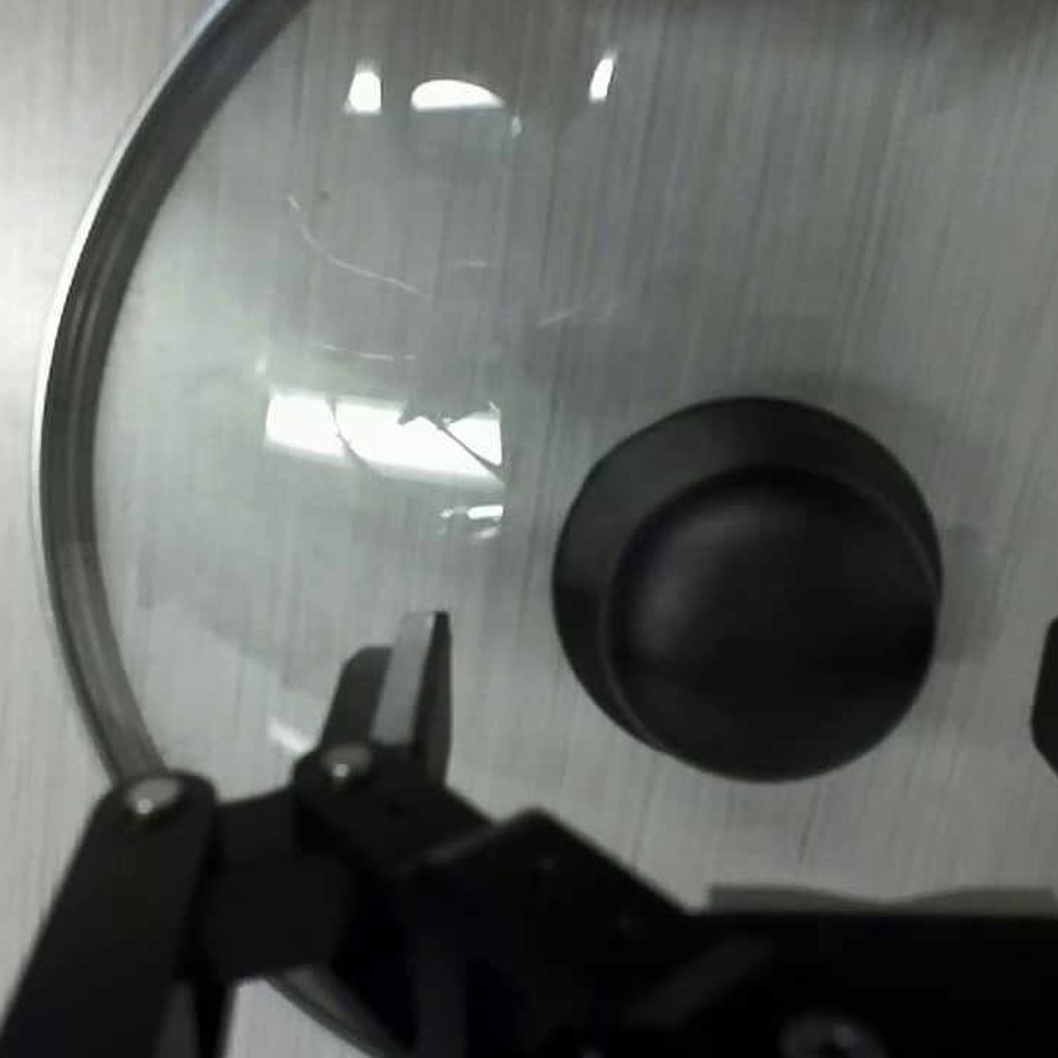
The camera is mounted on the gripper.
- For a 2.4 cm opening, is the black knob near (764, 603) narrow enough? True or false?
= False
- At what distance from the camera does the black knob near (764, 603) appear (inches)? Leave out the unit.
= 6.2
